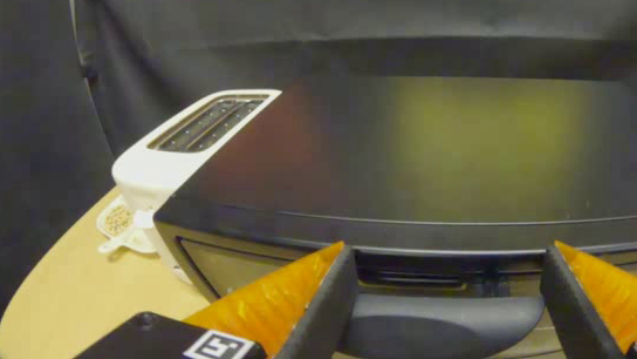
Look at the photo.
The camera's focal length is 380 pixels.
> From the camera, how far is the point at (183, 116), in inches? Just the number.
15.7
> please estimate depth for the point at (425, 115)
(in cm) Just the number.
25.5
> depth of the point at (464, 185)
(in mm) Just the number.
181
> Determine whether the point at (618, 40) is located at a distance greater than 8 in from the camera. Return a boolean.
True
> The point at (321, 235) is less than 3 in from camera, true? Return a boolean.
False
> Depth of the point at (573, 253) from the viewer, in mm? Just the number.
120
